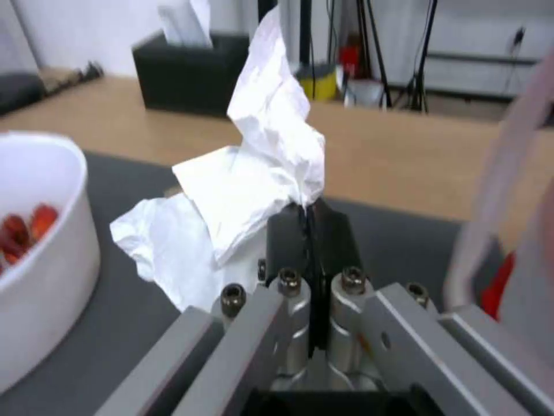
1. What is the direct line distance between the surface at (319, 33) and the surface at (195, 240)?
1.586 metres
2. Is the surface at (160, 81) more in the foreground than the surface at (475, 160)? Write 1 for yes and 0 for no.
0
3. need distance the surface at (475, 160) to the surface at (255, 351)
0.515 metres
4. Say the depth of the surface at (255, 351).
0.067 metres
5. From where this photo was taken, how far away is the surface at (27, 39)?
0.755 metres
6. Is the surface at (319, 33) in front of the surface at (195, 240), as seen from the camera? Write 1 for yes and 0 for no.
0
